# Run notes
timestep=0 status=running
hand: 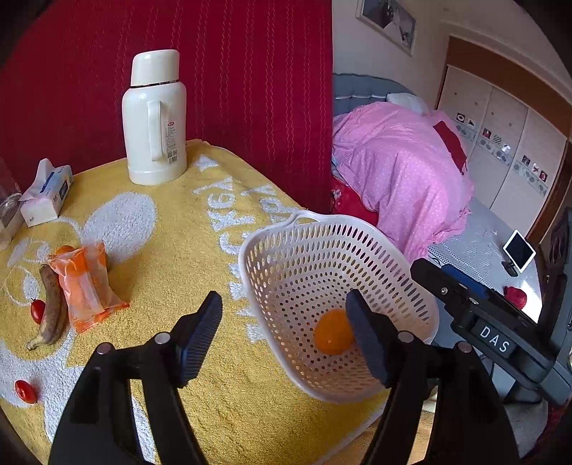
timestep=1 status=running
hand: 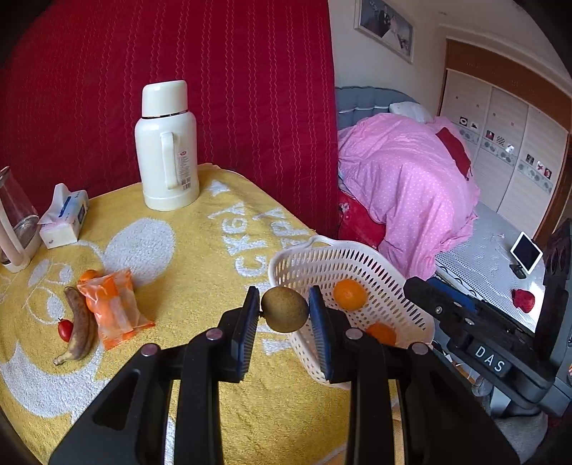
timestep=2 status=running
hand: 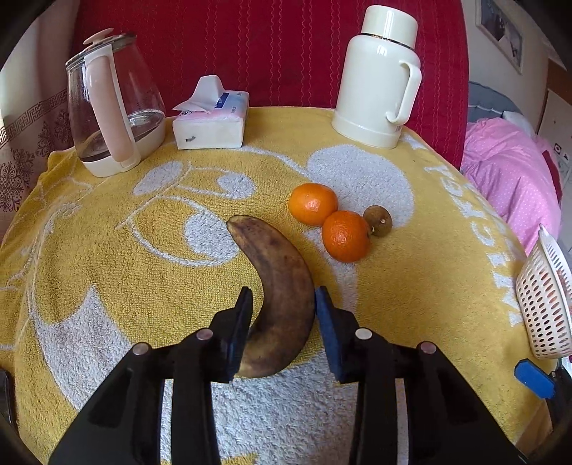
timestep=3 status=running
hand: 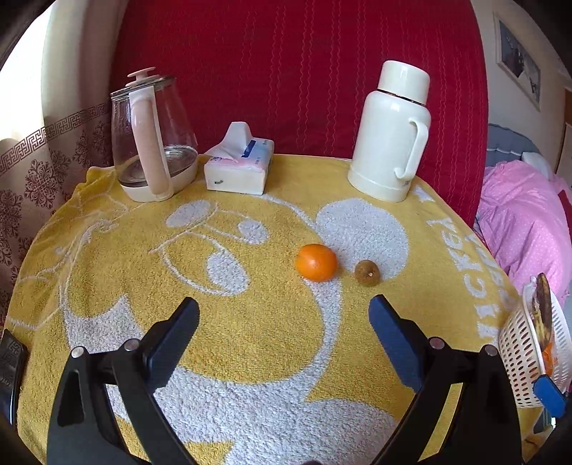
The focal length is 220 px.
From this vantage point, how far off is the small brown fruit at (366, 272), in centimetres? 20.7 centimeters.
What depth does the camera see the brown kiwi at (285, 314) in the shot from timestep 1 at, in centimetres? 11.2 centimeters.
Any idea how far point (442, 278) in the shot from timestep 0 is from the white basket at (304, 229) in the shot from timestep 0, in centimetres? 14.1 centimeters.
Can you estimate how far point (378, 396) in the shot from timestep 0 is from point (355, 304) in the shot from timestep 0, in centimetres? 14.5 centimeters.
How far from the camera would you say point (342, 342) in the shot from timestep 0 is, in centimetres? 17.9 centimeters.
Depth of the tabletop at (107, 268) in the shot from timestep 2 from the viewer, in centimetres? 13.9 centimeters.
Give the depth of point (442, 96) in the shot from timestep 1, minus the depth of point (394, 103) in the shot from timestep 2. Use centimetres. 209.8 centimeters.
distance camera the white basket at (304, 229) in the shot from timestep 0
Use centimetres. 22.4 centimeters.
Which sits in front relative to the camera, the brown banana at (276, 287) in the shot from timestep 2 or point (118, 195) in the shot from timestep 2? The brown banana at (276, 287) in the shot from timestep 2.
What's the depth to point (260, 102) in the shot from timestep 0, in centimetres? 78.7 centimeters.
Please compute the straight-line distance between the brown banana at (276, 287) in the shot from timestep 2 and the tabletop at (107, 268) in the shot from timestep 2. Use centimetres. 14.3 centimeters.
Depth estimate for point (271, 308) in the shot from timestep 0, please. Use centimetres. 21.4 centimeters.
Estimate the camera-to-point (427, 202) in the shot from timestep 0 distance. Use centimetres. 82.1 centimeters.
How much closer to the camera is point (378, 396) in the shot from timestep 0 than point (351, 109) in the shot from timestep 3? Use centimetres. 49.7 centimeters.
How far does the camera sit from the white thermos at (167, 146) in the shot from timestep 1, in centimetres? 28.7 centimeters.
